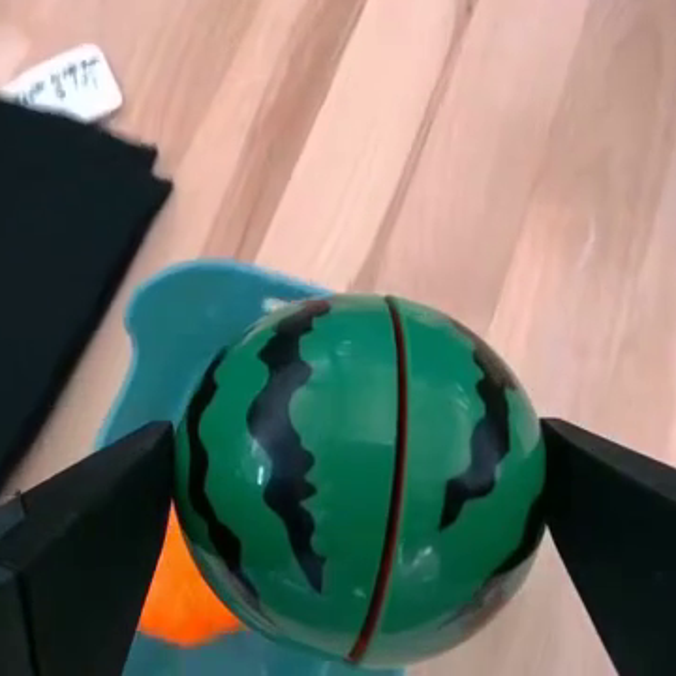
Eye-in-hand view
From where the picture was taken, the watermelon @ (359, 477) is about 3 inches away.
